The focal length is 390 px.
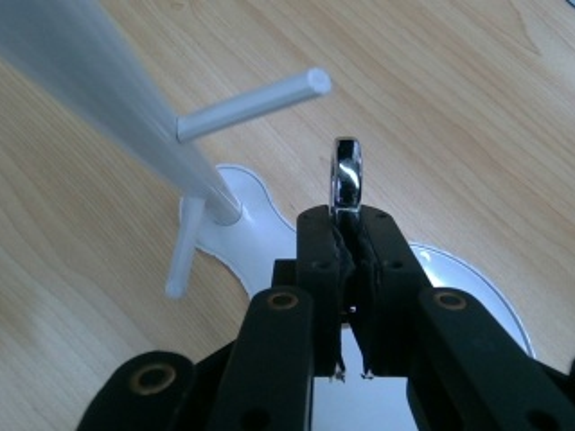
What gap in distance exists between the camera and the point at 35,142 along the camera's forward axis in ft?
0.911

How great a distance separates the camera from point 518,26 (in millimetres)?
270

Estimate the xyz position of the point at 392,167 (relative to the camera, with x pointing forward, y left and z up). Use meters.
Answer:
(0.259, -0.071, 0.032)

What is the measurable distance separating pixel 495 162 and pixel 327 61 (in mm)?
134

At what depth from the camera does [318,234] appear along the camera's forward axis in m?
0.094

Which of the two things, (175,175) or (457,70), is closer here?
(175,175)

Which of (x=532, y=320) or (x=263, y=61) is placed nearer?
(x=532, y=320)

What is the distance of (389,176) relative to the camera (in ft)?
0.845

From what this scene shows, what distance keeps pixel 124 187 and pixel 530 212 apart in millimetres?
270

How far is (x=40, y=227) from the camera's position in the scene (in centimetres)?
26.6

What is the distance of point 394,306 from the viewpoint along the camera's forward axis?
0.250 feet

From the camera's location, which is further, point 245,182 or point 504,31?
point 504,31

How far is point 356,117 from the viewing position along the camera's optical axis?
0.266 metres

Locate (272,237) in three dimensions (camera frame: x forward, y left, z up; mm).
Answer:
(243, 9, -14)

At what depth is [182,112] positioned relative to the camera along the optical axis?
276mm

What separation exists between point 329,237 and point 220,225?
0.532 feet

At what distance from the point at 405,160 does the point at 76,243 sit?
22.4 cm
